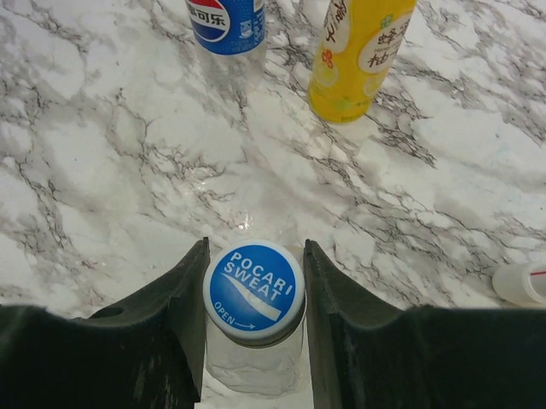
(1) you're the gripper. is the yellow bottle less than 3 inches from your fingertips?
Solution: nope
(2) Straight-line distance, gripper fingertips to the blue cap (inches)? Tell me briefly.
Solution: roughly 2.2 inches
